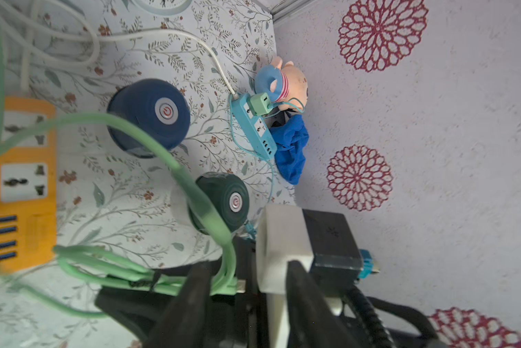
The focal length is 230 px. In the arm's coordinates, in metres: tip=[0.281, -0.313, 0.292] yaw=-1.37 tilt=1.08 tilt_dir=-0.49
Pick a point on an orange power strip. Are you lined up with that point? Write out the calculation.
Orange power strip: pixel (23, 183)
Spot straight below the gripper: (67, 233)
Gap right in the picture ≈ -0.051 m
Gap up in the picture ≈ 0.048 m
Picture right, in the arm's axes = (cos(yaw), sin(yaw)) = (cos(-1.37), sin(-1.37)) = (0.199, -0.980)
Picture up, in the arm's axes = (-sin(yaw), cos(yaw)) = (0.980, 0.199)
Move = gap right × picture right + gap up × picture up = -0.051 × (0.199, -0.980) + 0.048 × (0.980, 0.199) = (0.037, 0.060) m
Target = tip + move = (0.281, -0.313) + (0.037, 0.060) = (0.318, -0.253) m
Distance to move = √(0.037² + 0.060²) = 0.070 m
Lined up (within 0.02 m)? 0.070 ≥ 0.02, so no
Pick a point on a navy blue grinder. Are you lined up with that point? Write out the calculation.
Navy blue grinder: pixel (148, 116)
Spot straight below the gripper: (67, 233)
Gap right in the picture ≈ 0.025 m
Gap up in the picture ≈ 0.115 m
Picture right, in the arm's axes = (cos(yaw), sin(yaw)) = (cos(-1.37), sin(-1.37)) = (0.199, -0.980)
Picture up, in the arm's axes = (-sin(yaw), cos(yaw)) = (0.980, 0.199)
Move = gap right × picture right + gap up × picture up = 0.025 × (0.199, -0.980) + 0.115 × (0.980, 0.199) = (0.118, -0.002) m
Target = tip + move = (0.281, -0.313) + (0.118, -0.002) = (0.399, -0.315) m
Distance to move = √(0.118² + (-0.002)²) = 0.118 m
Lined up (within 0.02 m)? 0.118 ≥ 0.02, so no
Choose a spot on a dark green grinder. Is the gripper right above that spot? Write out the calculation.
Dark green grinder: pixel (221, 201)
Spot straight below the gripper: (67, 233)
Gap right in the picture ≈ 0.139 m
Gap up in the picture ≈ 0.035 m
Picture right, in the arm's axes = (cos(yaw), sin(yaw)) = (cos(-1.37), sin(-1.37)) = (0.199, -0.980)
Picture up, in the arm's axes = (-sin(yaw), cos(yaw)) = (0.980, 0.199)
Move = gap right × picture right + gap up × picture up = 0.139 × (0.199, -0.980) + 0.035 × (0.980, 0.199) = (0.062, -0.129) m
Target = tip + move = (0.281, -0.313) + (0.062, -0.129) = (0.343, -0.442) m
Distance to move = √(0.062² + (-0.129)²) = 0.143 m
Lined up (within 0.02 m)? 0.143 ≥ 0.02, so no
